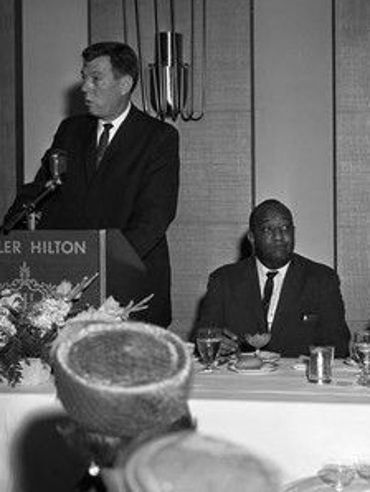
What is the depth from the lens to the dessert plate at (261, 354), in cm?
319.1
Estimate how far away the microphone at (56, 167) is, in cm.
286.3
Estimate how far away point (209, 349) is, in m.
3.06
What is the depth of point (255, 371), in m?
3.06
